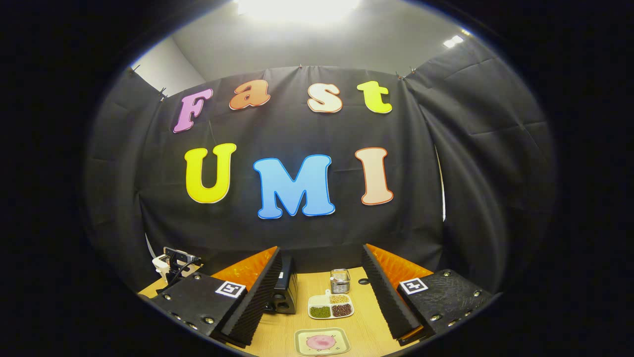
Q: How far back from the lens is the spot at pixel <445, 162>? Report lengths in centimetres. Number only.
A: 62.9
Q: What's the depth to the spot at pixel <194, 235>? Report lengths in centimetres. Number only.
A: 58.6
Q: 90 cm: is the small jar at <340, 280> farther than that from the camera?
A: no
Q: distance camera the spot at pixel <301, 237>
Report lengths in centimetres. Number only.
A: 67.5
